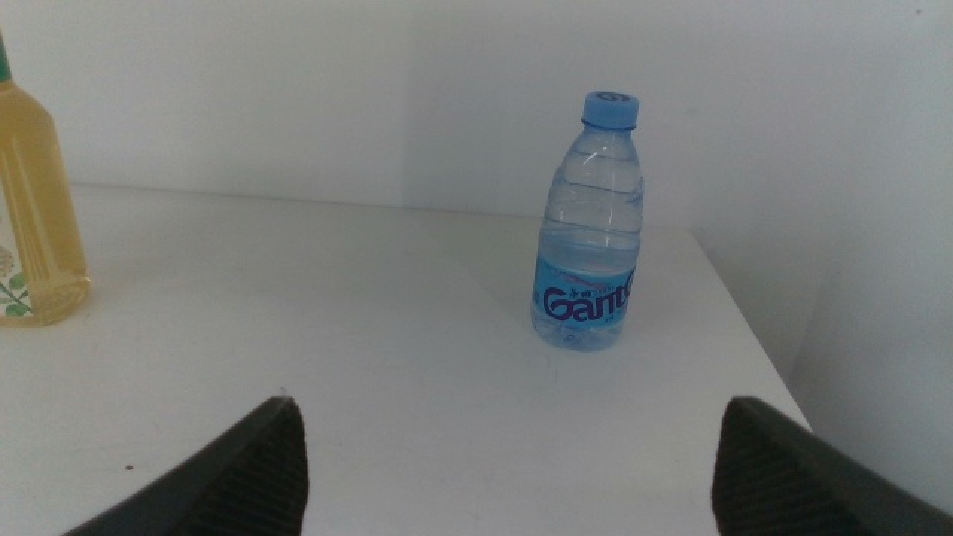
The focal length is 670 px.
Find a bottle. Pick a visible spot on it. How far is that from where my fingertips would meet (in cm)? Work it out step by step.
Where the fingertips would meet: pixel (508, 453), depth ≈ 11.9 cm
Bottle: pixel (590, 230), depth ≈ 40.6 cm
Ahead = object depth - fingertip depth = 40.6 - 11.9 = 28.7 cm
Right of the fingertips ≈ 6.7 cm
Down from the fingertips ≈ -5.7 cm
Total distance = √(ahead² + right² + down²) = √(28.7² + 6.7² + (-5.7)²) = 30.0 cm
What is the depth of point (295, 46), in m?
0.56
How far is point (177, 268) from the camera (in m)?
0.50
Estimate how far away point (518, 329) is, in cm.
46.5
